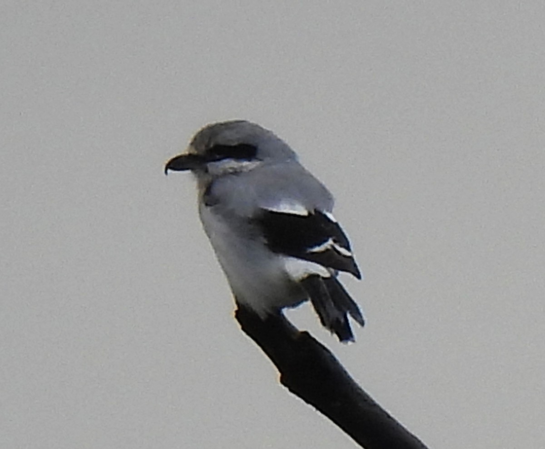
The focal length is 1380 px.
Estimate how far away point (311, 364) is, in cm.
59.7
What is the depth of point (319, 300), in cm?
67.8
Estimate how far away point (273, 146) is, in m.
0.818
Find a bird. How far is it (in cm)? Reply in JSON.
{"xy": [270, 224], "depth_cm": 73.8}
